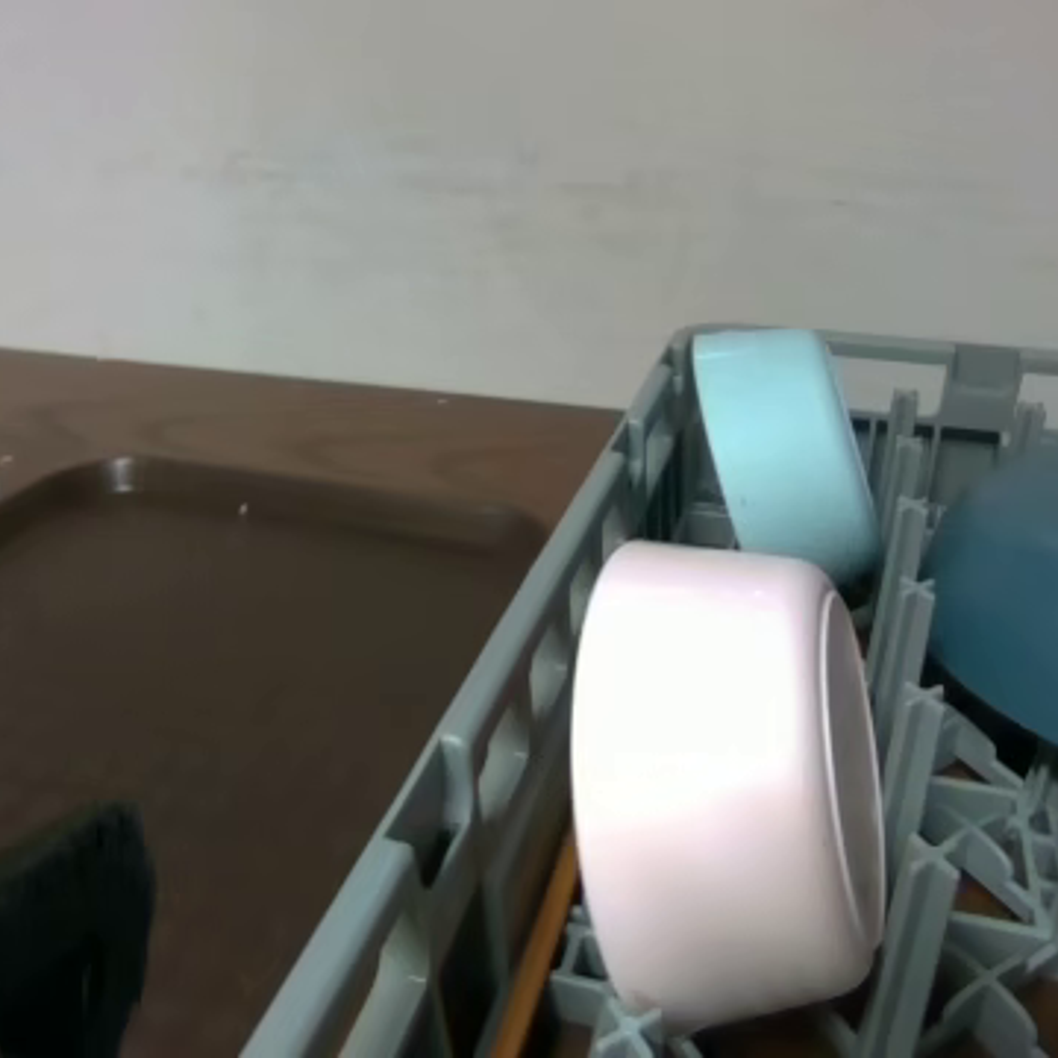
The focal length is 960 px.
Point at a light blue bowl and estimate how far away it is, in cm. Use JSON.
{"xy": [780, 436], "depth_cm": 33.5}
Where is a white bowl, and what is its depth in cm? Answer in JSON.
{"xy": [727, 789], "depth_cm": 18.6}
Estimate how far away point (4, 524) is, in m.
0.490
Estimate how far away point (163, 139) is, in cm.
62.9
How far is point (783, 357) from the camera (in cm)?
35.3
